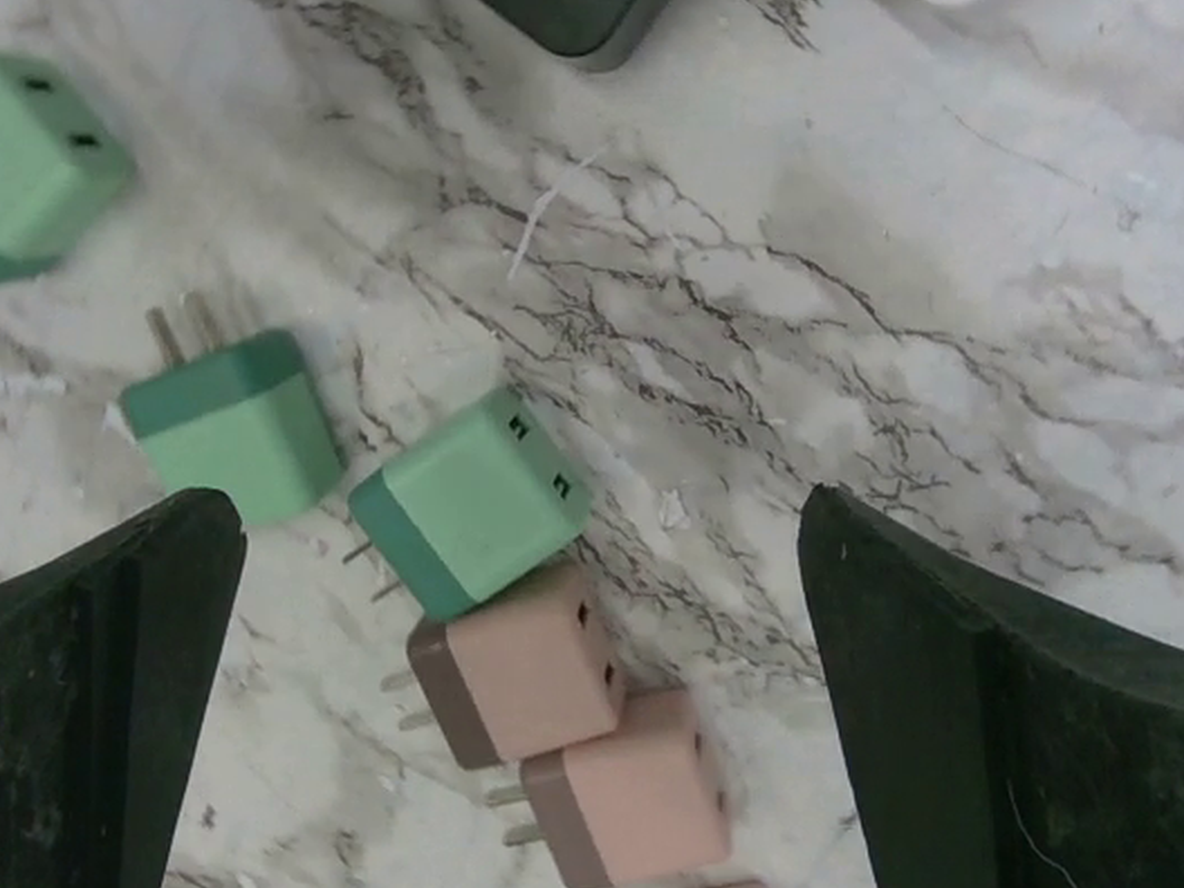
Edge to edge, how wide is the teal plug at <474, 503> (millimeters)?
51 mm
Depth reading at the green plug at <5, 169> (millimeters)?
236 mm
